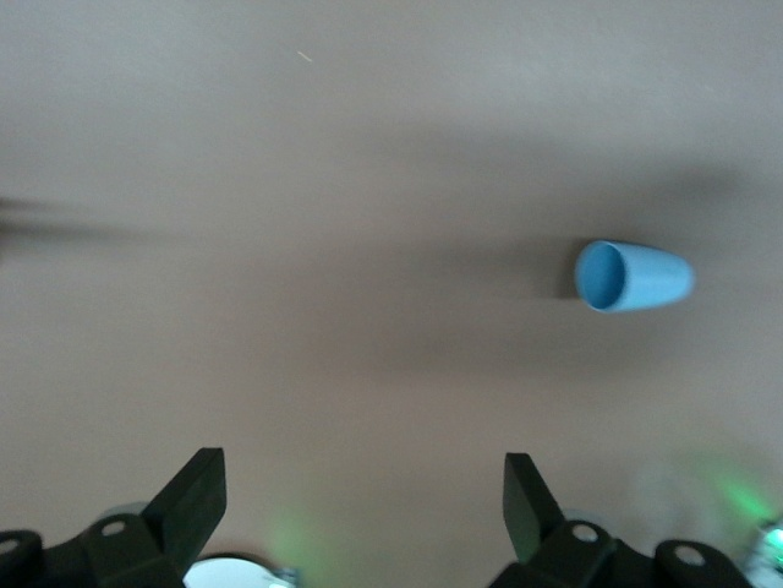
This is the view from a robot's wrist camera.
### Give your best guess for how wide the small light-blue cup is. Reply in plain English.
The span of the small light-blue cup from edge to edge is 7.1 centimetres.

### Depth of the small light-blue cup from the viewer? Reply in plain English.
The small light-blue cup appears at a camera distance of 54.3 centimetres.

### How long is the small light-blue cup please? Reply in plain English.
Lengthwise, the small light-blue cup comes in at around 13.4 centimetres.

